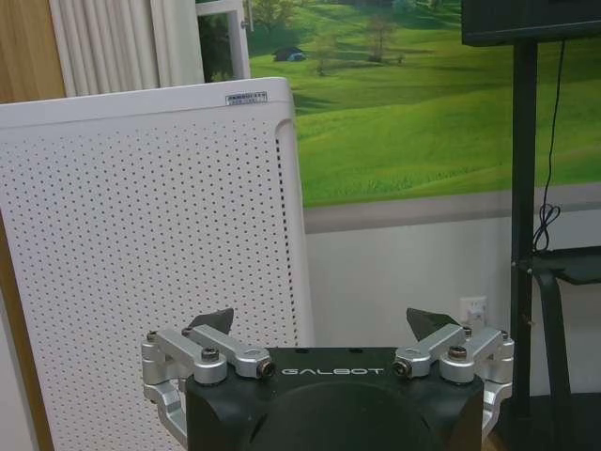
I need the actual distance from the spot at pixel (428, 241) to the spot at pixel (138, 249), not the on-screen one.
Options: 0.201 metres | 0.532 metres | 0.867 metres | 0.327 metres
0.867 metres
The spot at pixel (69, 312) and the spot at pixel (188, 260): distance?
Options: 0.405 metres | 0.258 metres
0.258 metres
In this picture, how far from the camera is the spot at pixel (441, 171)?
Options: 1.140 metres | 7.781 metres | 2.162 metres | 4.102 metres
1.140 metres
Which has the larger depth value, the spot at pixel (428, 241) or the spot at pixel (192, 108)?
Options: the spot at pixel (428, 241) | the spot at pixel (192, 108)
the spot at pixel (428, 241)
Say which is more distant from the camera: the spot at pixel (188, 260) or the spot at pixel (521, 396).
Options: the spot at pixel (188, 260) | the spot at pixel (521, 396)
the spot at pixel (521, 396)
